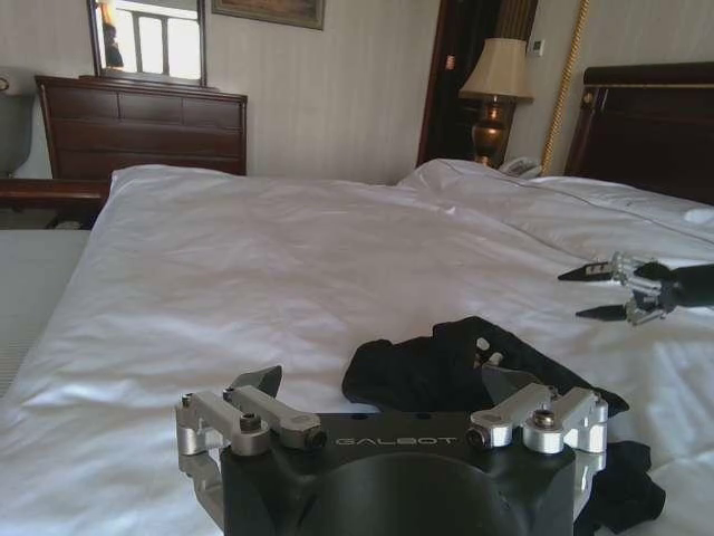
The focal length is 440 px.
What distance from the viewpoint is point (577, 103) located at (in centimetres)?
228.3

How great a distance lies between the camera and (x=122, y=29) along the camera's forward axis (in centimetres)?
279.5

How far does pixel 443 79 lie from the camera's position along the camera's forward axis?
355.6cm

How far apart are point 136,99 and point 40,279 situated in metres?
1.992

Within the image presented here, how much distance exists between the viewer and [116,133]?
262.2cm

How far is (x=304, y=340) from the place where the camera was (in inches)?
22.08

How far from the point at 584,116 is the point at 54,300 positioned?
2330 mm

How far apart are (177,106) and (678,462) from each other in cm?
294.0

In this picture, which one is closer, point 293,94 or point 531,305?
point 531,305

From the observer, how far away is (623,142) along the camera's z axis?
2.023 meters

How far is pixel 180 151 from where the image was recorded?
9.141 ft

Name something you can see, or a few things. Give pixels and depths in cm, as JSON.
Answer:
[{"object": "shirt", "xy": [446, 360], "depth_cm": 47.7}]

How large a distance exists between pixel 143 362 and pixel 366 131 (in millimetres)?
3425

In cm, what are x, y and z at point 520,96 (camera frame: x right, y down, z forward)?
(89.6, -98.8, 242.8)

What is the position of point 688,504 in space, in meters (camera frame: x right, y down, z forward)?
(0.297, 0.206, 0.393)

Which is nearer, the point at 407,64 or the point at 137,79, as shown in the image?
the point at 137,79

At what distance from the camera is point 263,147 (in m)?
3.413

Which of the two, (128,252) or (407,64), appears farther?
(407,64)
